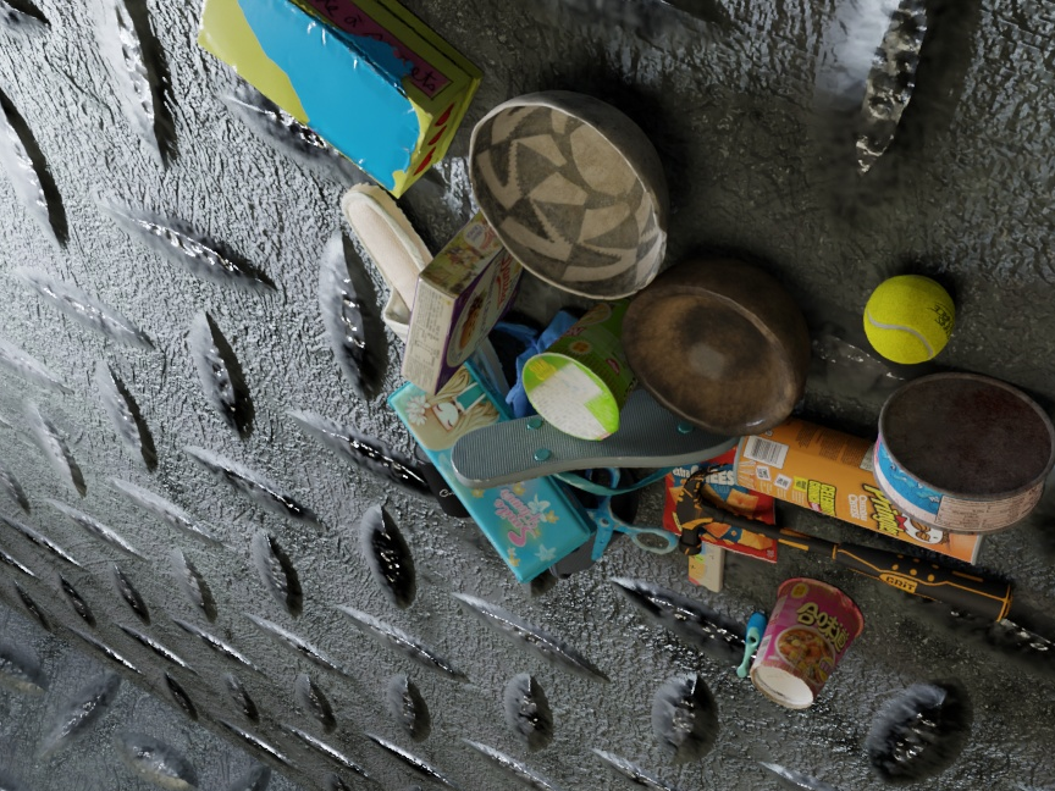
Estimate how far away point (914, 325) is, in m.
0.801
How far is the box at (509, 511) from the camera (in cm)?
111.7
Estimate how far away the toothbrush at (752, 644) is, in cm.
130.0
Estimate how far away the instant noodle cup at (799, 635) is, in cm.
116.6
